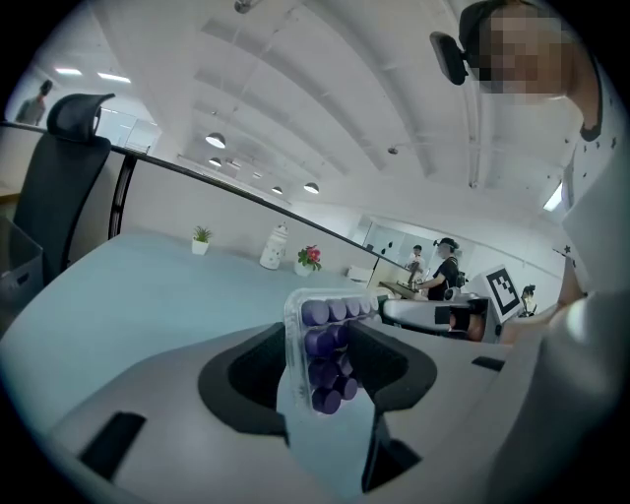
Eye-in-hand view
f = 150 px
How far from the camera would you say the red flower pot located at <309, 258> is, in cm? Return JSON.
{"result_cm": 62.1}
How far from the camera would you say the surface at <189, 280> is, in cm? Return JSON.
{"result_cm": 28.1}
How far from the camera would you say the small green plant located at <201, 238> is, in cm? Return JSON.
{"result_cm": 40.9}
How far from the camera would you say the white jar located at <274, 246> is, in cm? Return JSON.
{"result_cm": 56.0}
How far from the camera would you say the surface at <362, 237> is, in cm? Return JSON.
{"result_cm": 553.9}
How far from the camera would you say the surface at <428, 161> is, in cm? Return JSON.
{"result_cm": 276.2}
